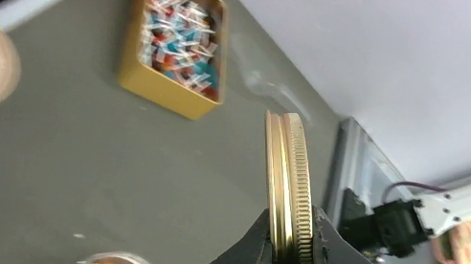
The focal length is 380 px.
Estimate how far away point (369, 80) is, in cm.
78.4
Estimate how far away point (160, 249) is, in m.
0.40
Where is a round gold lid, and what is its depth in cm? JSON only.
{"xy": [290, 158], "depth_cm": 11.3}
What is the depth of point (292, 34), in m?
0.74
